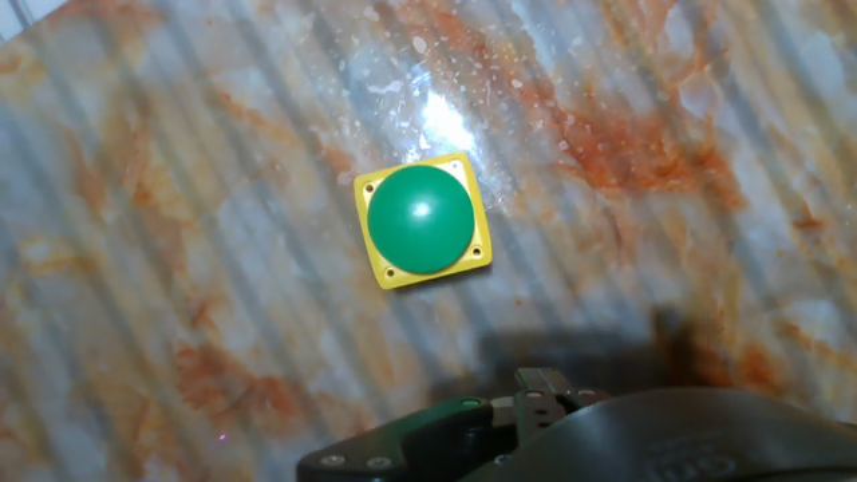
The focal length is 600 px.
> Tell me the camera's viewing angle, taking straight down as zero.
~3°.
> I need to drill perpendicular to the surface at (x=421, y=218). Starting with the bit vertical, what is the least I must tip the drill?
~2°.
